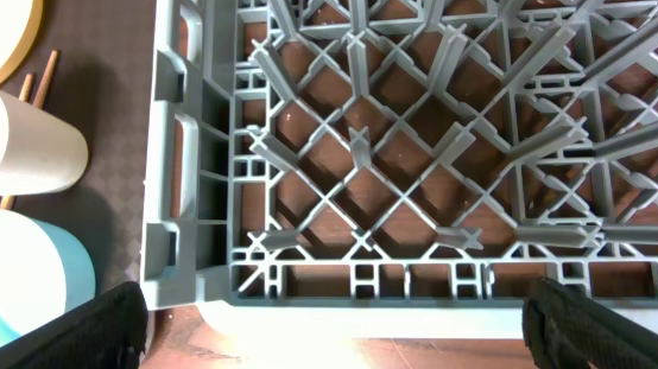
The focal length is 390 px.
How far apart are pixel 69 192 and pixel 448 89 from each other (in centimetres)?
31.1

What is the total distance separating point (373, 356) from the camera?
0.273m

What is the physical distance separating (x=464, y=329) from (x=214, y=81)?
230 millimetres

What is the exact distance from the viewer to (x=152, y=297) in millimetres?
194

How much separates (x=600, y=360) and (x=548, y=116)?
0.237 meters

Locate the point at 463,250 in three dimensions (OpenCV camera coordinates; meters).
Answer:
(0.091, 0.045, 0.261)

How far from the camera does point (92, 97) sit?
12.54 inches

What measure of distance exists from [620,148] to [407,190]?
0.426 ft

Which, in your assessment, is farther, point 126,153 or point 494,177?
point 126,153

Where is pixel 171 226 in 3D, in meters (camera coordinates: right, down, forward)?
(-0.086, 0.023, 0.212)

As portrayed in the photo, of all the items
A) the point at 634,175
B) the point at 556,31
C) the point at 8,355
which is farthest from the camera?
the point at 634,175

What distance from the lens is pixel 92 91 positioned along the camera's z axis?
0.319 m

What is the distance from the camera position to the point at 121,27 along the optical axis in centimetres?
32.2

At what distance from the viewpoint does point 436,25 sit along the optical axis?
0.278 metres

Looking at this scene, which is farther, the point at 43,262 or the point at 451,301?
the point at 43,262

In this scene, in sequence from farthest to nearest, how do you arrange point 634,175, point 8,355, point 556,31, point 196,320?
point 196,320, point 634,175, point 556,31, point 8,355

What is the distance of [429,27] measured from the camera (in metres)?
0.283

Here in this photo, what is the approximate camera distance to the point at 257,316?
0.845 ft

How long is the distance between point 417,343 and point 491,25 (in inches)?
9.16

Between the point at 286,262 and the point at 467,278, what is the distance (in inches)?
4.87

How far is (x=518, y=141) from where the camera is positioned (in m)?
0.266

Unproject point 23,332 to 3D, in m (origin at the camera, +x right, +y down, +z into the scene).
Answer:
(-0.236, 0.115, 0.299)
